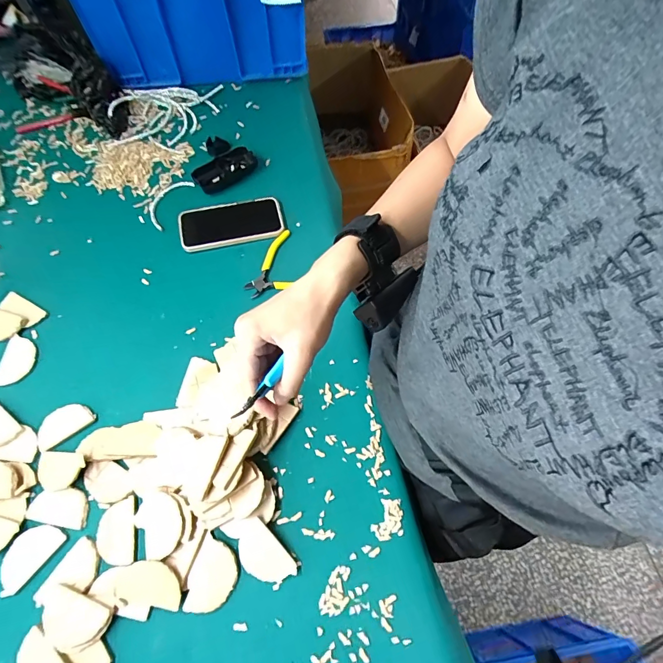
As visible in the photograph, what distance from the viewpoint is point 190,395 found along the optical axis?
0.500 m

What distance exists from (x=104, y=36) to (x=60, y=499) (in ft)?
2.612

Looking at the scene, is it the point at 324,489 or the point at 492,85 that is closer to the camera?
the point at 492,85

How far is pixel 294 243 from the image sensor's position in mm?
613

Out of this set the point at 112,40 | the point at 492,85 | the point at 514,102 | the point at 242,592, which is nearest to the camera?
the point at 514,102

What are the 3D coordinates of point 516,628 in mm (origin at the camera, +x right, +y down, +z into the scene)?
(484, 776, 995)

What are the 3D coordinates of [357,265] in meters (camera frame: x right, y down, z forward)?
(0.021, -0.054, 0.310)

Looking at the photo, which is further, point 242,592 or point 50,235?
point 50,235

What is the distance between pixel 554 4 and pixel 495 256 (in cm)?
11.7

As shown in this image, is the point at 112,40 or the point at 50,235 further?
the point at 112,40

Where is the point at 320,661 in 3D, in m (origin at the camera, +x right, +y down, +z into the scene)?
(-0.012, 0.339, 0.392)

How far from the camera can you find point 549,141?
171mm

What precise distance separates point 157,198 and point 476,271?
0.616 m

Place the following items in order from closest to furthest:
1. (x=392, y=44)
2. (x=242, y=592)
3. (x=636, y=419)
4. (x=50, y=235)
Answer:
(x=636, y=419), (x=242, y=592), (x=50, y=235), (x=392, y=44)

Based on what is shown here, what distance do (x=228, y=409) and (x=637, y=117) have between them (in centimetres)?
43.1

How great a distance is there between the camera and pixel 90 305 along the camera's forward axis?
1.878ft

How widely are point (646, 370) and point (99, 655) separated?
53.5 cm

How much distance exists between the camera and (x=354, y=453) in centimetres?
47.6

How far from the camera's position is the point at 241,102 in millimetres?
739

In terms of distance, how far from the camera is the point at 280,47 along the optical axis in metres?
0.708

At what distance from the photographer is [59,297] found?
577 mm

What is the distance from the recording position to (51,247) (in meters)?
0.615
